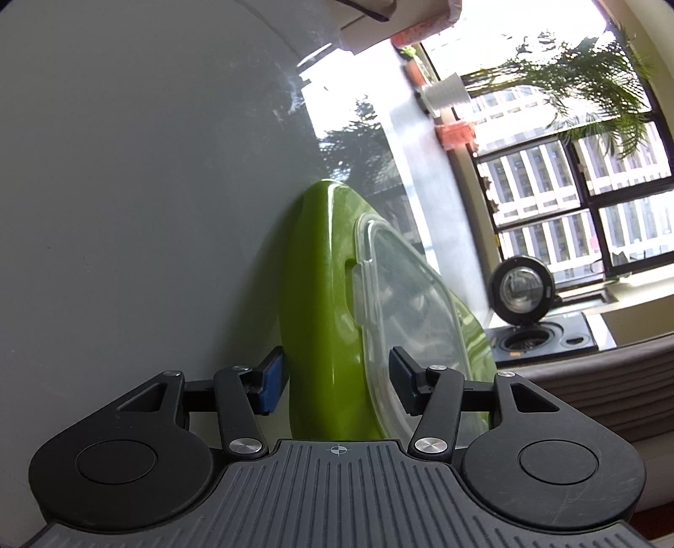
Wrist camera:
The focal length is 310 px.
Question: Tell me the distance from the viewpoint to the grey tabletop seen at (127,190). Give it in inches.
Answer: About 5.0 in.

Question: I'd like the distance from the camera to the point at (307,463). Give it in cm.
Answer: About 5.6 cm.

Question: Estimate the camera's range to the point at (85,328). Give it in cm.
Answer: About 10.2 cm.

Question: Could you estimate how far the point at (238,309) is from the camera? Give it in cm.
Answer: About 17.0 cm.

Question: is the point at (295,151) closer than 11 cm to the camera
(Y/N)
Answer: N.

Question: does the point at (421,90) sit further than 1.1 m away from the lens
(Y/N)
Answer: Y.

